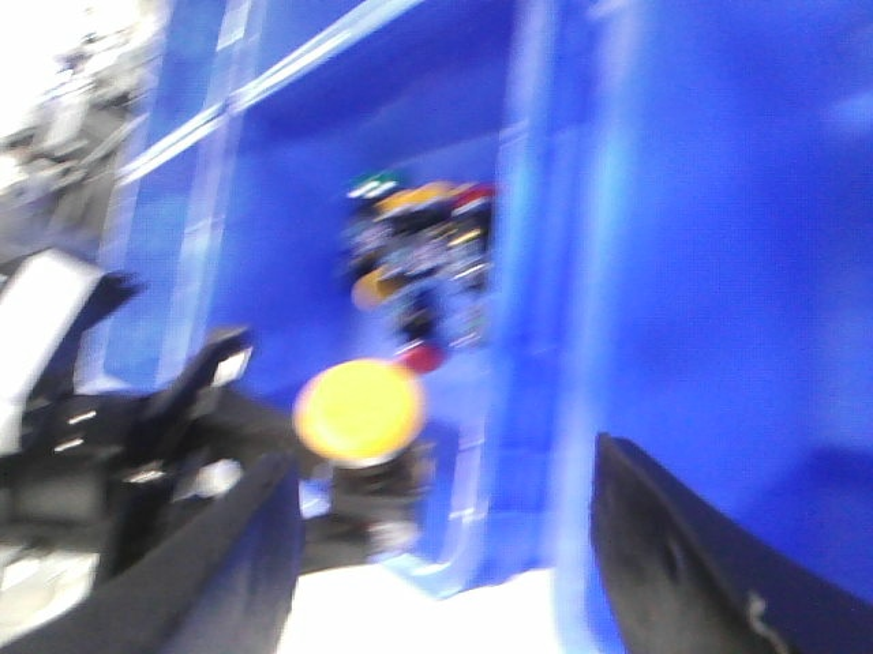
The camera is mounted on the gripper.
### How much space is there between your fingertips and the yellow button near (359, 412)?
8.3 centimeters away.

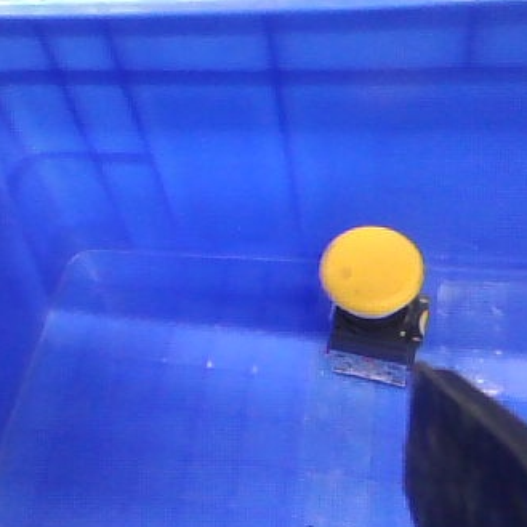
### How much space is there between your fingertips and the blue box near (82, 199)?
27.7 centimeters away.

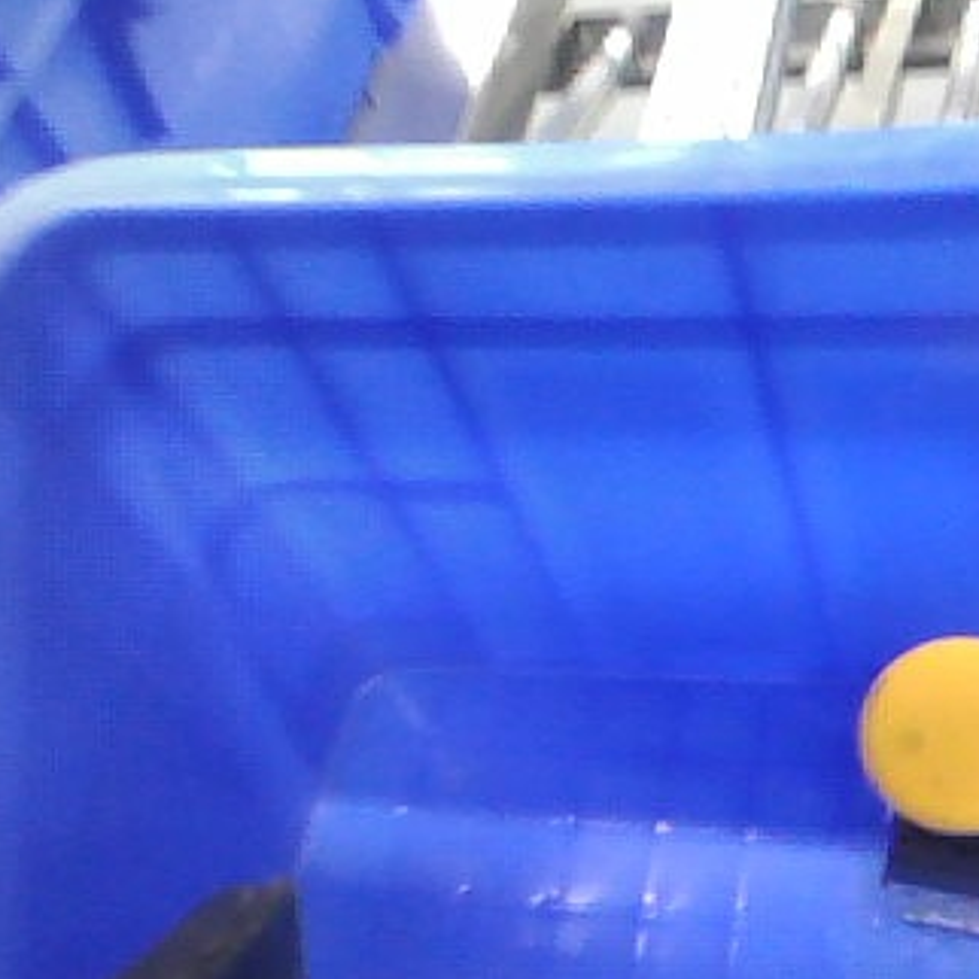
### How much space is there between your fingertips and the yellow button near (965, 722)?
15.3 centimeters away.

